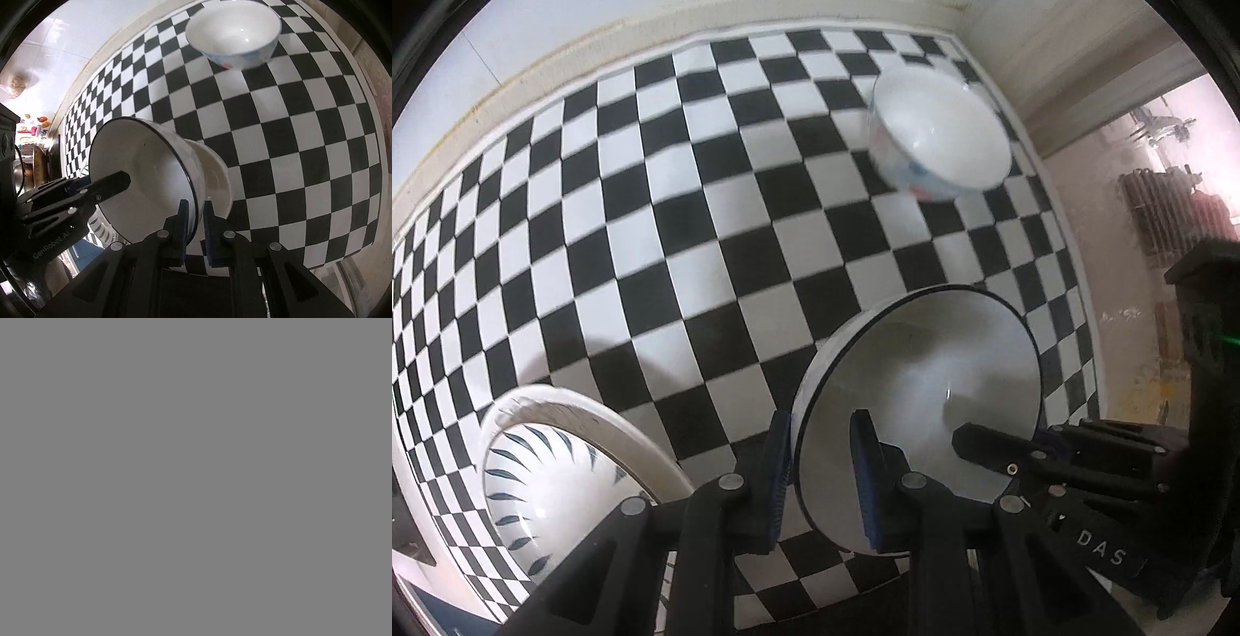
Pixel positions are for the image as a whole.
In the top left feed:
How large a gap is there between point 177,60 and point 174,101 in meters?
0.081

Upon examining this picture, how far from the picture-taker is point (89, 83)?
348 millimetres

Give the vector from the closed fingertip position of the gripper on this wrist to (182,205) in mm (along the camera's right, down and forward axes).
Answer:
(-10, -8, -23)

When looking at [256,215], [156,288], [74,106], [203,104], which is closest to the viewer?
[156,288]

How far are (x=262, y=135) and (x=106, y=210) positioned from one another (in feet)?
0.626

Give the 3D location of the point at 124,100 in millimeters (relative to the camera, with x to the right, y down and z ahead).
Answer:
(-141, -134, 262)

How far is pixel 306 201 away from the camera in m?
0.141

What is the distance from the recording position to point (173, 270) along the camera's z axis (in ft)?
0.764

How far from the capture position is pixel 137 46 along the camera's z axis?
0.815 feet

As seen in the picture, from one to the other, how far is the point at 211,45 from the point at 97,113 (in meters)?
0.313

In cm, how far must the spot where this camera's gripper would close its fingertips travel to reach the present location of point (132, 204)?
7.0

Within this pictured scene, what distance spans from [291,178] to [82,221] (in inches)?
7.91

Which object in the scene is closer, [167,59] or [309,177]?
[309,177]

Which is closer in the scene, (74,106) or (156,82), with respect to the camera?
(156,82)

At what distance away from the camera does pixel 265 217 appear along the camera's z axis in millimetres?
165

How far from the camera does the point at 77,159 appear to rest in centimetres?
38.2

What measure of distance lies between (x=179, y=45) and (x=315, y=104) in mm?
232

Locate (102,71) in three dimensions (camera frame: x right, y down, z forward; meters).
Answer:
(-0.263, -0.271, 0.310)

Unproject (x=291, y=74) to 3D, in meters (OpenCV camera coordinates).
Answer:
(0.123, -0.117, 0.137)

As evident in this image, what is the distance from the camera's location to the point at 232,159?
0.593 ft

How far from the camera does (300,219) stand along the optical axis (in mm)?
145

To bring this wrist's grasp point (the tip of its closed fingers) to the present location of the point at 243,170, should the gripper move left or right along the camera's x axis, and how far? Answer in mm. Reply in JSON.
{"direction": "right", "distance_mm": 58}

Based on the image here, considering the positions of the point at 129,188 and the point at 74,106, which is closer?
the point at 129,188

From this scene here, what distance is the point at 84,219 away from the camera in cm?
7.5

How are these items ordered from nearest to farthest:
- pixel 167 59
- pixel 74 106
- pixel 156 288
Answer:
pixel 156 288 → pixel 167 59 → pixel 74 106

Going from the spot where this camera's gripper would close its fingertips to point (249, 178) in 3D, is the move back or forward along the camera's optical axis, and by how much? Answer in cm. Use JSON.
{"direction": "forward", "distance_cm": 4.4}

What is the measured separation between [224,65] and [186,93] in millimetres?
75
